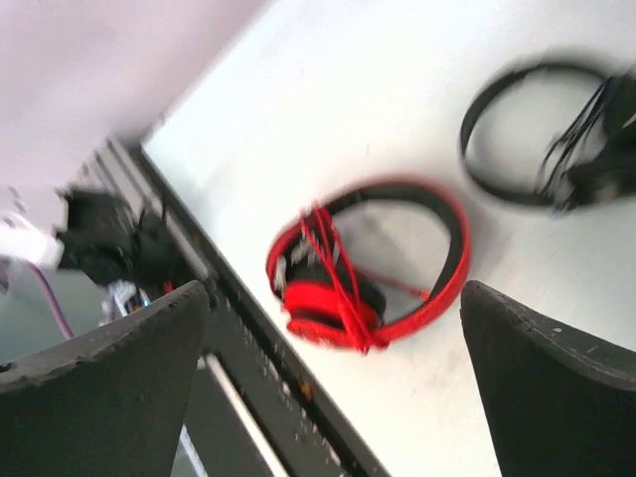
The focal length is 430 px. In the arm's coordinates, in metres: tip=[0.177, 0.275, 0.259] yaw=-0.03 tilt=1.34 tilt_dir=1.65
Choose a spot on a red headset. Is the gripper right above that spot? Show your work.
Red headset: pixel (329, 293)
Spot straight below the gripper: (469, 374)
Error right in the image ≈ -0.091 m
Error up in the image ≈ 0.061 m
Image right, in the arm's axes = (cos(yaw), sin(yaw)) = (cos(-0.03), sin(-0.03)) = (1.000, -0.030)
Image up, in the arm's axes = (-sin(yaw), cos(yaw)) = (0.030, 1.000)
Move = error right × image right + error up × image up = -0.091 × (1.000, -0.030) + 0.061 × (0.030, 1.000) = (-0.089, 0.064) m
New position = tip + move = (0.177, 0.275) + (-0.089, 0.064) = (0.088, 0.339) m
Distance to move = √((-0.089)² + 0.064²) = 0.110 m
Lined up (within 0.02 m)? 0.110 ≥ 0.02, so no
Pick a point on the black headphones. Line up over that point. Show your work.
Black headphones: pixel (627, 103)
Spot straight below the gripper: (469, 374)
Error right in the image ≈ 0.153 m
Error up in the image ≈ 0.178 m
Image right, in the arm's axes = (cos(yaw), sin(yaw)) = (cos(-0.03), sin(-0.03)) = (1.000, -0.030)
Image up, in the arm's axes = (-sin(yaw), cos(yaw)) = (0.030, 1.000)
Move = error right × image right + error up × image up = 0.153 × (1.000, -0.030) + 0.178 × (0.030, 1.000) = (0.158, 0.173) m
New position = tip + move = (0.177, 0.275) + (0.158, 0.173) = (0.335, 0.448) m
Distance to move = √(0.158² + 0.173²) = 0.234 m
Lined up to begin with (within 0.02 m)? 0.234 ≥ 0.02, so no
